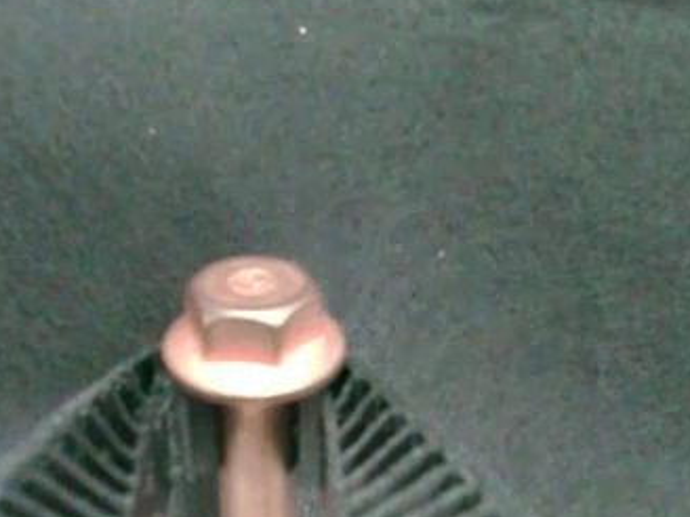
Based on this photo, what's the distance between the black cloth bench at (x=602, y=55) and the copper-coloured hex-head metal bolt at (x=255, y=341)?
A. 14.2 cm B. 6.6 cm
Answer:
B
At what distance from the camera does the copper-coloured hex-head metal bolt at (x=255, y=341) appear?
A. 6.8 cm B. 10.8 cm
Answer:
B
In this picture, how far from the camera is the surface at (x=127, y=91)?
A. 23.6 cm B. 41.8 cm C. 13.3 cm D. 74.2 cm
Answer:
C
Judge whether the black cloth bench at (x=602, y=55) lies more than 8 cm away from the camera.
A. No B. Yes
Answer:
B
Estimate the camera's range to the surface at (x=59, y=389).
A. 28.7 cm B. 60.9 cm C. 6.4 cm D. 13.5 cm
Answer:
D
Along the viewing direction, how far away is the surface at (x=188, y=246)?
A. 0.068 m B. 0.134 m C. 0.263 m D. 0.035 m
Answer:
B
